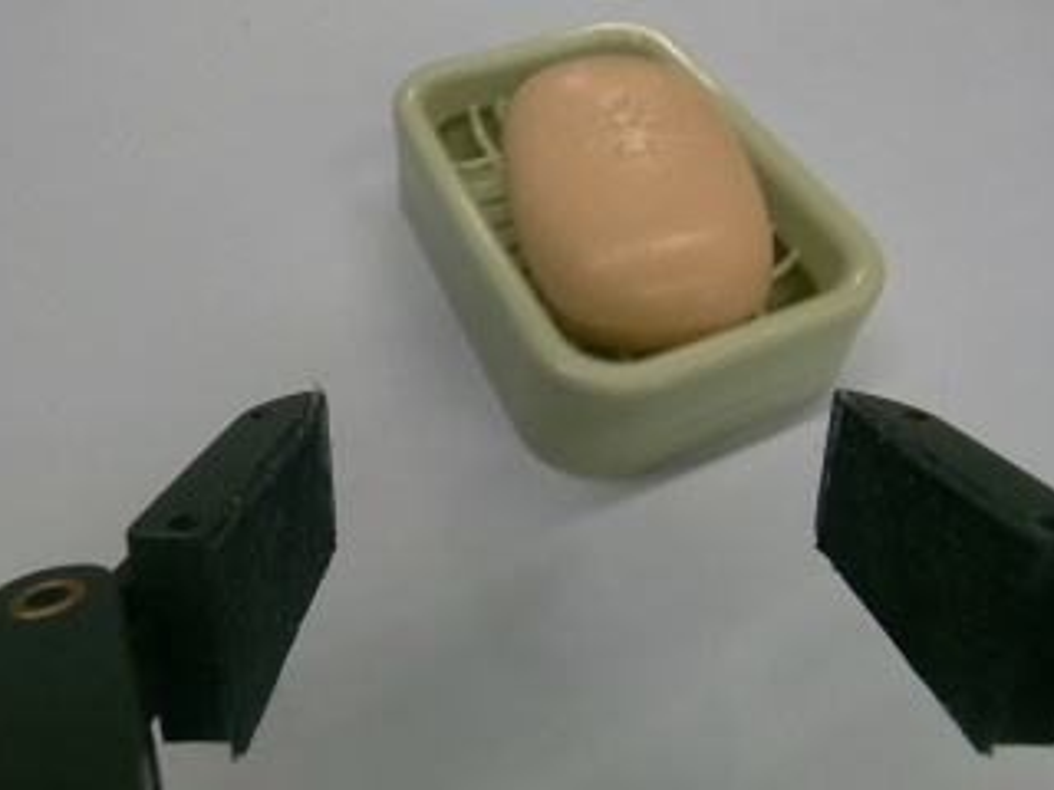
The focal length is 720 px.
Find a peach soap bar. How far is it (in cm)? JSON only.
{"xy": [643, 228], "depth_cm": 15.3}
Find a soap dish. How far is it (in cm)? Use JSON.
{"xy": [610, 416], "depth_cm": 14.6}
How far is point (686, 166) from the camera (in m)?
0.161
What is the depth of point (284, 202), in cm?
21.7
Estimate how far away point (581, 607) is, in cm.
14.7
